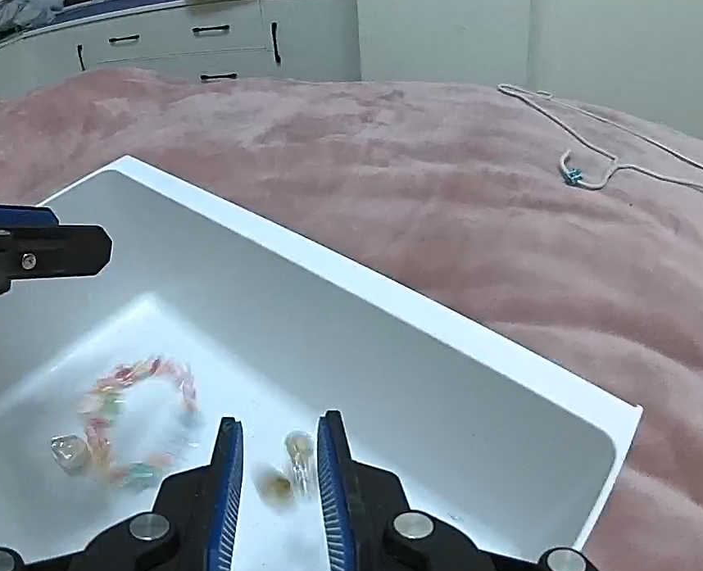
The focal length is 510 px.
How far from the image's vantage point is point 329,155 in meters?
0.451

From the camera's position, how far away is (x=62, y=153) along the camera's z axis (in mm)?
490

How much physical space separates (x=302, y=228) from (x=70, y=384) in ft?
0.645

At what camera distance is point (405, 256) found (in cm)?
33.9

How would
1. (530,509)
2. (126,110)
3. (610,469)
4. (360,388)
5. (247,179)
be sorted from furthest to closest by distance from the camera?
1. (126,110)
2. (247,179)
3. (360,388)
4. (530,509)
5. (610,469)

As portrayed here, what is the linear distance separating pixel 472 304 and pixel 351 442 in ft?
0.394

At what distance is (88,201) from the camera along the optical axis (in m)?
0.257

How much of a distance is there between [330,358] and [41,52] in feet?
6.753

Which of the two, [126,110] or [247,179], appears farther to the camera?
[126,110]

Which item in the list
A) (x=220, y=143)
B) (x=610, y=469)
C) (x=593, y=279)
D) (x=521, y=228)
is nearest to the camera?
(x=610, y=469)

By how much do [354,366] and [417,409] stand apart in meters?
0.032

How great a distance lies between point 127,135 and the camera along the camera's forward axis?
1.660 ft

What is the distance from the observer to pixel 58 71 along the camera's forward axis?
1606 mm

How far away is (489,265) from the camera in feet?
1.068

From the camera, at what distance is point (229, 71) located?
150.4 cm

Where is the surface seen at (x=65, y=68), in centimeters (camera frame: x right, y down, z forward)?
(-107.4, -86.3, 159.1)

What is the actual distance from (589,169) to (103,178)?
397mm

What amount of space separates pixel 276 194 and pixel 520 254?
19.9 centimetres

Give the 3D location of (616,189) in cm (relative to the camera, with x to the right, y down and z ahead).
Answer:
(23.6, -8.4, 39.5)

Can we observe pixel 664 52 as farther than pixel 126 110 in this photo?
Yes

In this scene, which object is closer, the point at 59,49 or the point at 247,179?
the point at 247,179

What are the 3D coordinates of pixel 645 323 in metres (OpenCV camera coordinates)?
(0.187, 0.022, 0.279)

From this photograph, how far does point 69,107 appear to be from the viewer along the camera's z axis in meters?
0.529
